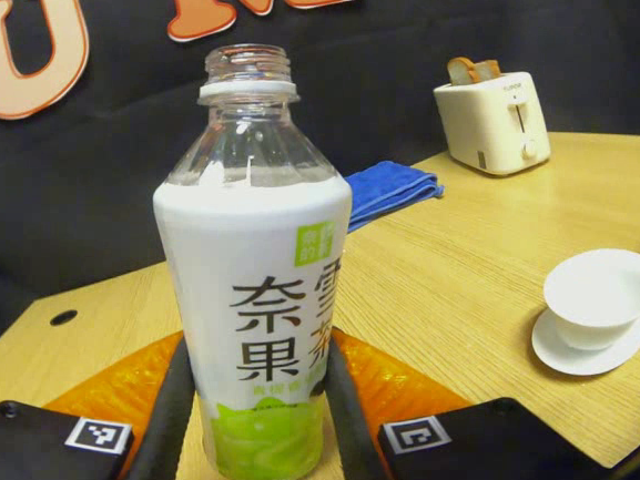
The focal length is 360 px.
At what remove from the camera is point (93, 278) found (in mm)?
602

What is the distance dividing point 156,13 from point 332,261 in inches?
24.52

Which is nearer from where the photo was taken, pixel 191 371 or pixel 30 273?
pixel 191 371

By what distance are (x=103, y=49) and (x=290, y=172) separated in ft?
1.965

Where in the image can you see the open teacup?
(601, 297)

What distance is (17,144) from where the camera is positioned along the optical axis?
0.446m

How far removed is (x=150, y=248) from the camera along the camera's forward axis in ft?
2.034

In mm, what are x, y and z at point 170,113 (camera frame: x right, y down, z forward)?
(-255, -245, 533)

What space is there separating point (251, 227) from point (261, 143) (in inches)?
1.04

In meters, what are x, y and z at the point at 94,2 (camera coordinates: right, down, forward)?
(-0.373, -0.456, 0.382)

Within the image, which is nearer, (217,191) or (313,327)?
(217,191)

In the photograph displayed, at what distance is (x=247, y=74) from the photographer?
0.085 m

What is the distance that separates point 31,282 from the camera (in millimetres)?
554

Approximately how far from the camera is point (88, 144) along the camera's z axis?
503 millimetres

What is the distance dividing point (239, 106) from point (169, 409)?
0.102 meters

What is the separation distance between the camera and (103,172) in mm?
533

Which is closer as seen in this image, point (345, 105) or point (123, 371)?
point (123, 371)

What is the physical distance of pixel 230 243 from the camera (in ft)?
0.274

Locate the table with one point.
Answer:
(486,244)
